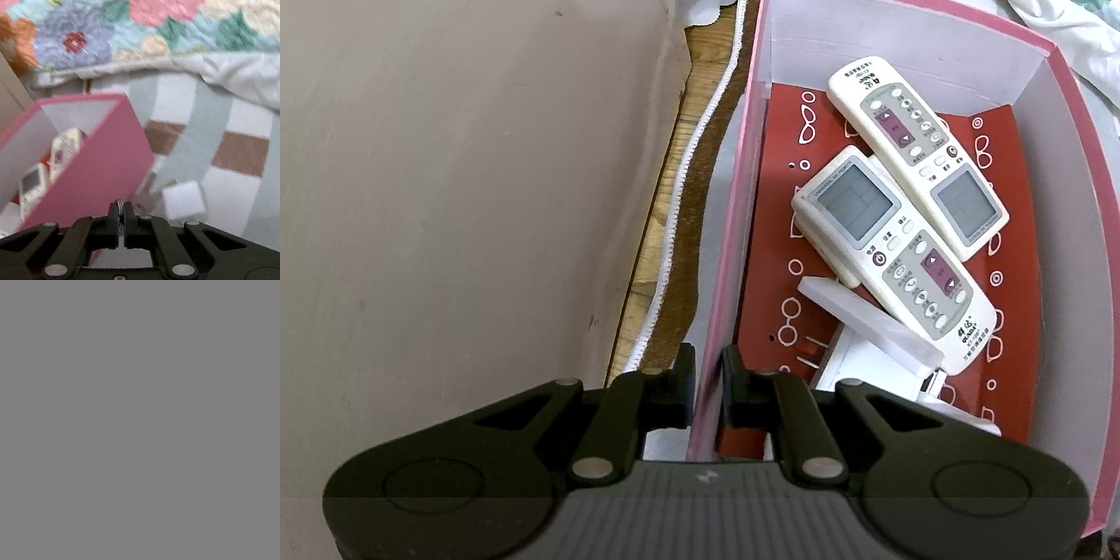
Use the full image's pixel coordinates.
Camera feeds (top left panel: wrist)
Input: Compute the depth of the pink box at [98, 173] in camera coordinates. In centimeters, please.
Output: 20.6 cm
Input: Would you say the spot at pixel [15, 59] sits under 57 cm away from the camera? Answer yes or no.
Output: yes
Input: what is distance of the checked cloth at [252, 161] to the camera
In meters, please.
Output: 0.233 m
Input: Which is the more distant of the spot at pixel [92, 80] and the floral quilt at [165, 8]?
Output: the spot at pixel [92, 80]
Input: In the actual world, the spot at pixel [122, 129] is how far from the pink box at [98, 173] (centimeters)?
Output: 5.4 cm
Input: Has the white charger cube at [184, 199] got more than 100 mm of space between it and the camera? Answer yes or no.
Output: yes
